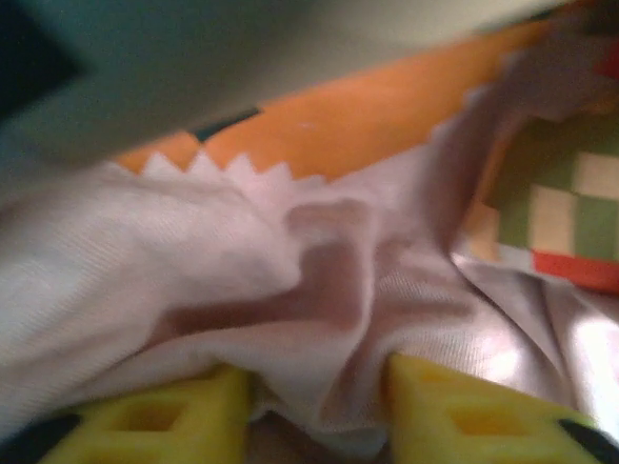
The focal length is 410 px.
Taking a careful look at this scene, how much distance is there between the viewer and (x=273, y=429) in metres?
0.091

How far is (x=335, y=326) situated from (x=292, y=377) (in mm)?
13

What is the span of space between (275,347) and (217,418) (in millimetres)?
16

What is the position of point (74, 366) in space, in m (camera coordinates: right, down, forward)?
(-0.038, 0.022, 0.066)

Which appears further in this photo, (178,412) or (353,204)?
(353,204)

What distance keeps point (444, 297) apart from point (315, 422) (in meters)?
0.040

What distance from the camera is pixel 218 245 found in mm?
81

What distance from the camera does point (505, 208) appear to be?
0.081 meters

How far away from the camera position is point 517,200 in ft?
0.259

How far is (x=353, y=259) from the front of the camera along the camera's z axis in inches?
3.51

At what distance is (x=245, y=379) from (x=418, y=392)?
0.035 meters

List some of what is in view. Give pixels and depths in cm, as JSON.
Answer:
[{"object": "pink cloth", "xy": [238, 246], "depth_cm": 8.3}]

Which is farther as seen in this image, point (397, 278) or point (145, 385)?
point (397, 278)

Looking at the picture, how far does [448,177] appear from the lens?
9.5 cm

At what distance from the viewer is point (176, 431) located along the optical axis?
0.061 metres

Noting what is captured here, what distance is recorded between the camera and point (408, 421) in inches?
2.91

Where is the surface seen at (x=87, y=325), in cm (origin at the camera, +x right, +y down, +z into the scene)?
(-3.6, 1.5, 6.7)
